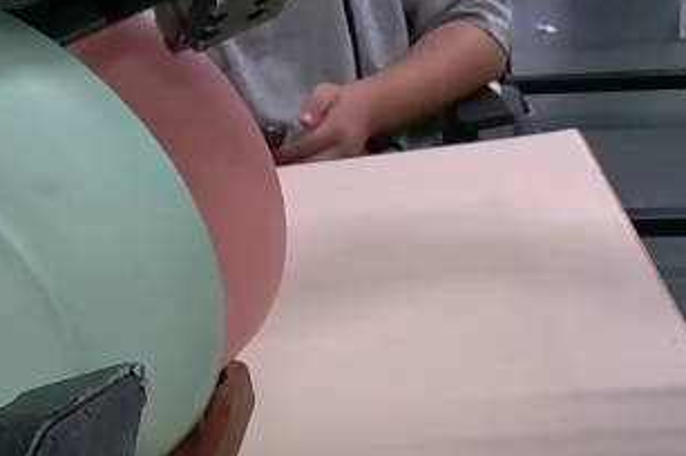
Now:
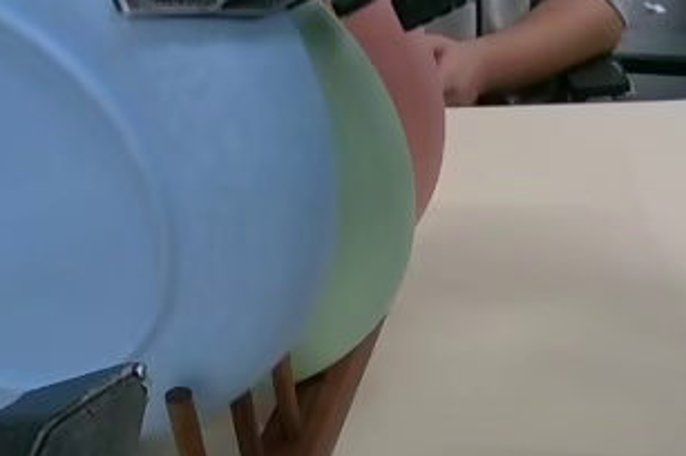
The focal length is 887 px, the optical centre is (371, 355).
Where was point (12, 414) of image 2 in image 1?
on the gripper
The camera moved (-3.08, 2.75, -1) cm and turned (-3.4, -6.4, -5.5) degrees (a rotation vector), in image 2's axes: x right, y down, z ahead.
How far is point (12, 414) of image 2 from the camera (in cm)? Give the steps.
Match in image 1: it moves with the camera, so can't triangulate
Depth by eye ≈ 8.0 cm
